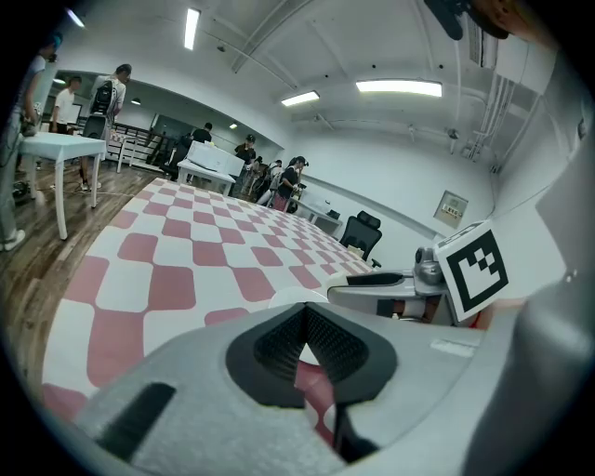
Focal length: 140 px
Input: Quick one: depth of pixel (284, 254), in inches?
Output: 16.4 in
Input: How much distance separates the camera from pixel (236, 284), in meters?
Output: 0.225 m
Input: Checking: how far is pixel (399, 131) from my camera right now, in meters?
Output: 2.177 m
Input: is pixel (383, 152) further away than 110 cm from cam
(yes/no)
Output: yes
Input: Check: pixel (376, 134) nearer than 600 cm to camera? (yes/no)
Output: yes
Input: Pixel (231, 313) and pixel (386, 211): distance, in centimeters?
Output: 296.8 cm
